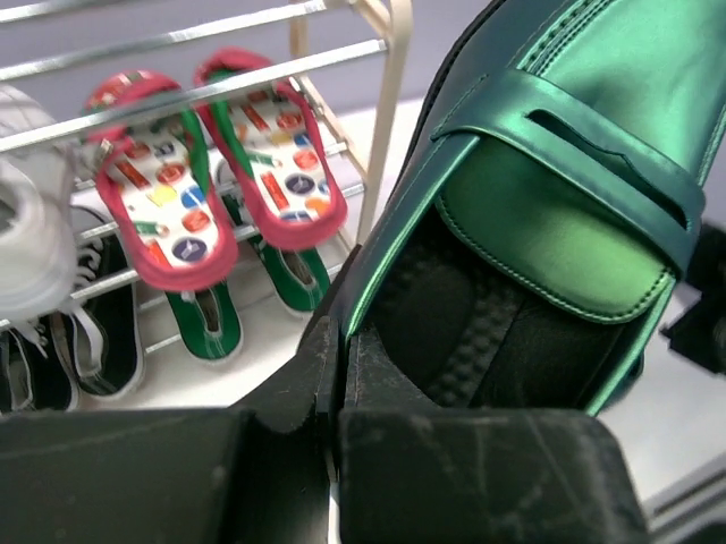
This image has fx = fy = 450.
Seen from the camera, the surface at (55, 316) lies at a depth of 48.9cm.
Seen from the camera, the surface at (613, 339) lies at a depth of 16.2cm.
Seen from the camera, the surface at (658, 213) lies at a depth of 14.4cm.
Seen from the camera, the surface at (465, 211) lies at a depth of 15.8cm.
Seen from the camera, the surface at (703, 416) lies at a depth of 58.7cm.
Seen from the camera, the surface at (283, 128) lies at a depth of 43.4cm.
